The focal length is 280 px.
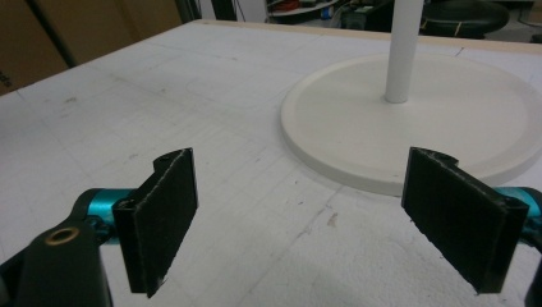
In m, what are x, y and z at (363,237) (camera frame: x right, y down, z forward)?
(0.054, 0.048, 0.160)

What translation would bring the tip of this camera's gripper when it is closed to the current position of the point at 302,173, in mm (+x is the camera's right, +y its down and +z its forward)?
(15, 9, 97)

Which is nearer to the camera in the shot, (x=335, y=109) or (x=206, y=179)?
(x=206, y=179)

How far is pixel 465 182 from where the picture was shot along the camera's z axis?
2.94 inches

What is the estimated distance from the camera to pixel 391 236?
157 mm

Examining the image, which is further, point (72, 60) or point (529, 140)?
point (72, 60)

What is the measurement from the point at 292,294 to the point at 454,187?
0.098 metres

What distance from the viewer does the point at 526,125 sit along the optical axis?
0.191m

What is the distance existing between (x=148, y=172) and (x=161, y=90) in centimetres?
17.8

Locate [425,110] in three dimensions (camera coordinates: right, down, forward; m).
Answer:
(0.125, -0.034, 0.223)

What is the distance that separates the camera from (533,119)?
0.637ft

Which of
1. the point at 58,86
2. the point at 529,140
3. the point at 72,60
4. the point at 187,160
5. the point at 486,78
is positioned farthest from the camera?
the point at 72,60

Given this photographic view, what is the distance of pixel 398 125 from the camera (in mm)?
214

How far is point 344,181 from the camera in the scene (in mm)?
191

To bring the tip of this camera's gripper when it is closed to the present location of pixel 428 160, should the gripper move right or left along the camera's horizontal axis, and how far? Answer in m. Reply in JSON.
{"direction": "right", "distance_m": 0.042}

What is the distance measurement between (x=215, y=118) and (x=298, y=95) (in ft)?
0.297

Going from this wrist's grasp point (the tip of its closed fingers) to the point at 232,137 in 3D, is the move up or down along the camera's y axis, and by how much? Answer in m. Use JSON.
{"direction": "up", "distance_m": 0.021}

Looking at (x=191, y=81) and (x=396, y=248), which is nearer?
(x=396, y=248)

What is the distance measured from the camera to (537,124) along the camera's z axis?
19.0 centimetres

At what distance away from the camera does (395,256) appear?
0.148 metres

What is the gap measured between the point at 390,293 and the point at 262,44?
1.371 feet

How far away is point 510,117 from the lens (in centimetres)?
20.1

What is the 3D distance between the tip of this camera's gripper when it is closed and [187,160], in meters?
0.041

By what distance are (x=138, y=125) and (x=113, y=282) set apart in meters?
0.190

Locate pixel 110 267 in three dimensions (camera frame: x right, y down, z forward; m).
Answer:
(-0.100, 0.072, 0.173)

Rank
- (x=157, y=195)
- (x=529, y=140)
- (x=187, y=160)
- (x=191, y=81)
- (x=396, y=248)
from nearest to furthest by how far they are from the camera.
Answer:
(x=157, y=195) < (x=187, y=160) < (x=396, y=248) < (x=529, y=140) < (x=191, y=81)

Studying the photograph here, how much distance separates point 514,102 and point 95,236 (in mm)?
278
